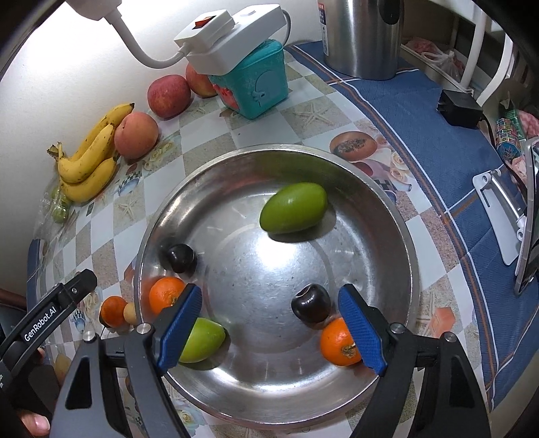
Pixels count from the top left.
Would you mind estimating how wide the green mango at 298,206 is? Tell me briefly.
Side to side, the width of the green mango at 298,206 is about 3.6 centimetres.
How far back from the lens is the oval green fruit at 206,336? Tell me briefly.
From the lens, the oval green fruit at 206,336 is about 14.0 centimetres away.
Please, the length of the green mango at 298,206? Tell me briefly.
In real life, the green mango at 298,206 is about 5.3 centimetres long.
